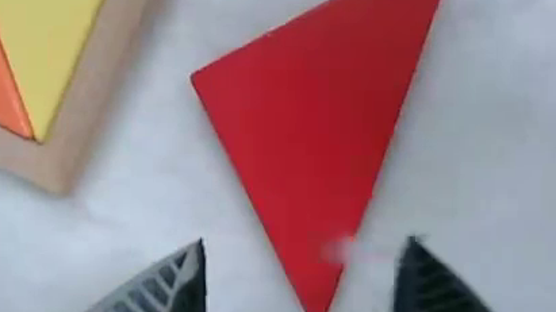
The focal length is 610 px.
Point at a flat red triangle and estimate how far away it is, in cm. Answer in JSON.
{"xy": [330, 101], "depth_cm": 14.6}
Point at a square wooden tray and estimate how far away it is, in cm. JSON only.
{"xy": [110, 33], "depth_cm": 15.6}
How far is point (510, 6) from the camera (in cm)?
14.0
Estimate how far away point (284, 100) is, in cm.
14.8
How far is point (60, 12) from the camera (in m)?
0.154
